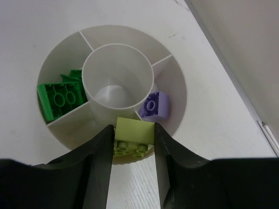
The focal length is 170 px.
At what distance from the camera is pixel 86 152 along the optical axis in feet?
0.284

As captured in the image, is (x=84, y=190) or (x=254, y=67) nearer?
(x=84, y=190)

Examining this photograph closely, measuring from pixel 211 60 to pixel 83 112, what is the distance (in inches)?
10.16

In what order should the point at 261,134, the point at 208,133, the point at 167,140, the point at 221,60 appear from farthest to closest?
the point at 221,60 → the point at 261,134 → the point at 208,133 → the point at 167,140

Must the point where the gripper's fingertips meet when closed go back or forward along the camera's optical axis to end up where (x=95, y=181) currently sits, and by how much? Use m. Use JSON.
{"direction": "back", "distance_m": 0.066}

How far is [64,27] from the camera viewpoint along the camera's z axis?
284mm

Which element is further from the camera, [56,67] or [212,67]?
[212,67]

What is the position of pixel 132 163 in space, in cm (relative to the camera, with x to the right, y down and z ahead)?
(-1.1, 8.2, 24.3)

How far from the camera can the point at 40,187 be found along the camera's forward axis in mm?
45

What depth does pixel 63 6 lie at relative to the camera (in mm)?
295

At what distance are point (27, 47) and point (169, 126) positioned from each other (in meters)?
0.246

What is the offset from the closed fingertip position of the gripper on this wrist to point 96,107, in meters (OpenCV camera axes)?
(-0.034, -0.018, 0.002)

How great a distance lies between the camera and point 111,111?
0.142 m

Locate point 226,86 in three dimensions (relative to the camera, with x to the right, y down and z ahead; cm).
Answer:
(15.6, -3.5, 31.1)

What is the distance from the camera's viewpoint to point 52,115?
0.149m

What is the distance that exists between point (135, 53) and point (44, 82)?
0.302 ft

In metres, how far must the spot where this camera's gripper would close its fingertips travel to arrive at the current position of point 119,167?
0.113

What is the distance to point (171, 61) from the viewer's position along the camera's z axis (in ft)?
0.648

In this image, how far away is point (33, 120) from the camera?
23.4cm

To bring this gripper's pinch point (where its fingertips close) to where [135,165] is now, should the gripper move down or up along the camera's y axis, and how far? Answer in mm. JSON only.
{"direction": "down", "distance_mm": 65}

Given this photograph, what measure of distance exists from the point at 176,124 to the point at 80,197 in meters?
0.126

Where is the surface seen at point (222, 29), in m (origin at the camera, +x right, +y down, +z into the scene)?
(0.164, -0.152, 0.340)

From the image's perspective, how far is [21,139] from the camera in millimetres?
225

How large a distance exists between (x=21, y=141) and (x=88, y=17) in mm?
223

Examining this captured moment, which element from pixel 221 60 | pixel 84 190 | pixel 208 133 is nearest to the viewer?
pixel 84 190

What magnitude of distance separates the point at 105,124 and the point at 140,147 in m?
0.071

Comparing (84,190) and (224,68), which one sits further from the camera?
(224,68)
